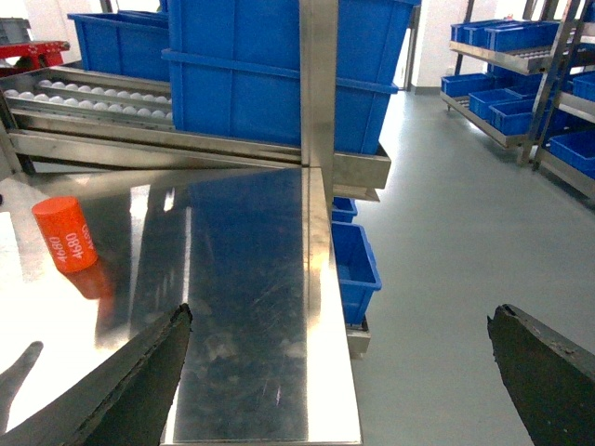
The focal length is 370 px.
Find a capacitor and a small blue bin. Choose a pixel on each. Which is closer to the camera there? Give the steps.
Capacitor: pixel (65, 234), depth: about 43.2 cm
Small blue bin: pixel (358, 269), depth: about 127.5 cm
Compare the depths: 43.2 < 127.5
Answer: capacitor
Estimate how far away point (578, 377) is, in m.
0.069
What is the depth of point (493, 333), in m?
0.097
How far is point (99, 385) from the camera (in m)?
0.071
